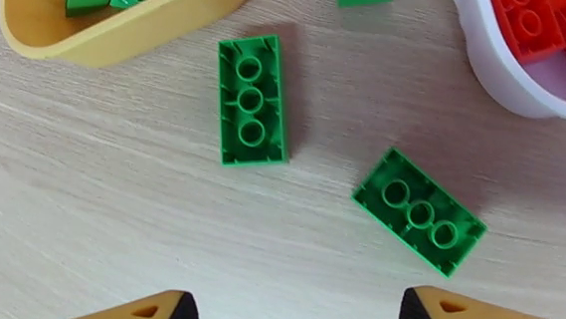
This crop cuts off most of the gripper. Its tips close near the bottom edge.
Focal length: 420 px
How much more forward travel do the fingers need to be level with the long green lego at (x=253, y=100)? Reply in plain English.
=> Approximately 0.133 m.
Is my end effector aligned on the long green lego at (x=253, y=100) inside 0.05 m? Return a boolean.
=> true
